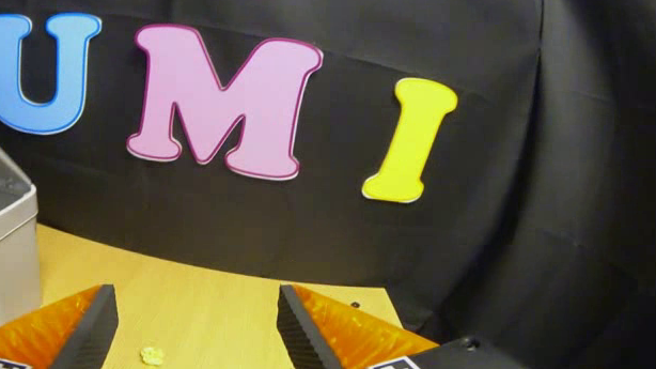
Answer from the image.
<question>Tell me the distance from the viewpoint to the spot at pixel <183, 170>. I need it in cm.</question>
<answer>That's 67.1 centimetres.</answer>
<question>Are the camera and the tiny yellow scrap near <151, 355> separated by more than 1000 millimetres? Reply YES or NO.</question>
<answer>NO</answer>
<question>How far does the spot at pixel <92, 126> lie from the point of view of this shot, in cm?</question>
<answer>59.4 centimetres or so.</answer>
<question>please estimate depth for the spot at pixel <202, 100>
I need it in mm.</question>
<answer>Around 609 millimetres.</answer>
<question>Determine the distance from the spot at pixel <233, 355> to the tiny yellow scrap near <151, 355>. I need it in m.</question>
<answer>0.152 metres</answer>
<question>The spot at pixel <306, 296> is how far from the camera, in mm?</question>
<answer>Approximately 141 millimetres.</answer>
